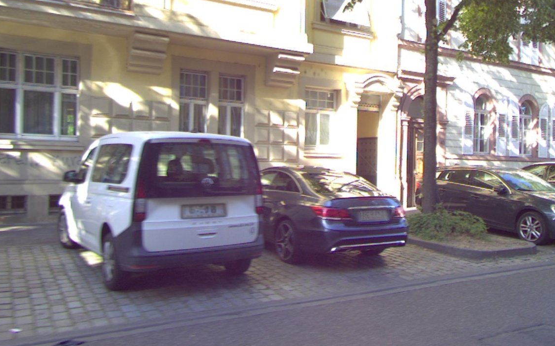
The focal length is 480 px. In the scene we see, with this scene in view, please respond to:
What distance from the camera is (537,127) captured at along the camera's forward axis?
19.3 m

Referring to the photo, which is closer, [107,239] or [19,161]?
[107,239]

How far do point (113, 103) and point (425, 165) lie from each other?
23.4ft

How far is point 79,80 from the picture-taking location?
10992 mm

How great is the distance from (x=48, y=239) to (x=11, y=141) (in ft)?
9.50

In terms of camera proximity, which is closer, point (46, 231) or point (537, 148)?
point (46, 231)

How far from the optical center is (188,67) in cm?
1235

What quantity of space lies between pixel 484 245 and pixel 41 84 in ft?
31.9

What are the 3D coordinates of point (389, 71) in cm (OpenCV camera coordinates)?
(360, -314, 1542)

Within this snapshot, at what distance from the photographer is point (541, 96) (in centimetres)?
1952

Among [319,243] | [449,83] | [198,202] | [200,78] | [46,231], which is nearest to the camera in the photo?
[198,202]

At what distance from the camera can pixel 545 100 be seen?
19.7 meters

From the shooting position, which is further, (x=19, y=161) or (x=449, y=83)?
(x=449, y=83)

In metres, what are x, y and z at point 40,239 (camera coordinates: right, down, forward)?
(-4.17, 1.12, 8.65)

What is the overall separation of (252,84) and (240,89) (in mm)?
394

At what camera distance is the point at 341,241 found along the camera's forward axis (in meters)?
6.54

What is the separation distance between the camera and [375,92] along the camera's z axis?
50.9 ft

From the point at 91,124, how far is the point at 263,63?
187 inches

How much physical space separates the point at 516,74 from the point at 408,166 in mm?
6482

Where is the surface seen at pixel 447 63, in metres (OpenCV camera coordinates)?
(5.98, -3.69, 16.77)

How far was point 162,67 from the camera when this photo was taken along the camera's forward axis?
11.9 m

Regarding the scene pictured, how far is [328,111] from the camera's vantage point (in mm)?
14726

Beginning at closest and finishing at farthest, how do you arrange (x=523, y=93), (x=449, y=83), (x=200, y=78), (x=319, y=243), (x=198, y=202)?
(x=198, y=202)
(x=319, y=243)
(x=200, y=78)
(x=449, y=83)
(x=523, y=93)
